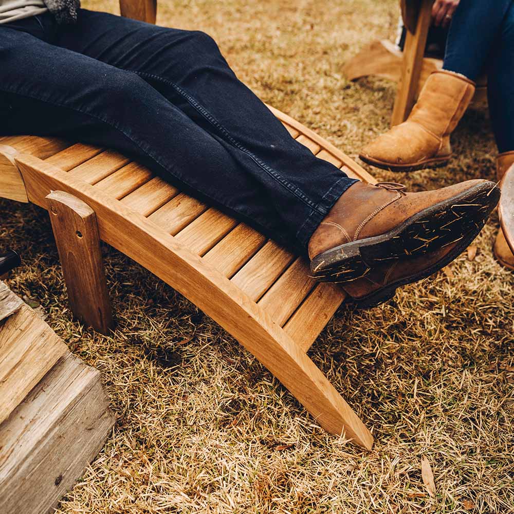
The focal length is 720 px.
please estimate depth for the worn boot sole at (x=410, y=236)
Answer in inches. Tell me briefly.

40 inches or so.

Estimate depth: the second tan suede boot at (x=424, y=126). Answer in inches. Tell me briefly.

The second tan suede boot at (x=424, y=126) sits about 57 inches away.

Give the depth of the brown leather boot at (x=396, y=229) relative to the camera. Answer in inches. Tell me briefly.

Approximately 41 inches.

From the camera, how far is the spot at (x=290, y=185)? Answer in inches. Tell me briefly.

Maybe 43 inches.

